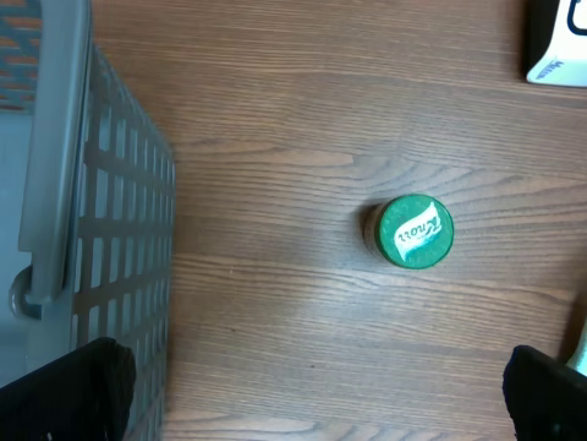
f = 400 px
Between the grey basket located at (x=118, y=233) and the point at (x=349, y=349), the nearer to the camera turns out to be the grey basket located at (x=118, y=233).
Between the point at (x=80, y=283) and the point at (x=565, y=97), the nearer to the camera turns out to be the point at (x=80, y=283).
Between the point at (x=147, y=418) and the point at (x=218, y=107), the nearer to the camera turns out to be the point at (x=147, y=418).
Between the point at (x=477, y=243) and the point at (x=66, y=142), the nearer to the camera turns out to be the point at (x=66, y=142).
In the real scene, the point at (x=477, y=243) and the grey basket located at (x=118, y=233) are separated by 35.1 centimetres, point to point.
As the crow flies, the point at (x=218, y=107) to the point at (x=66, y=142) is 29.2 centimetres.
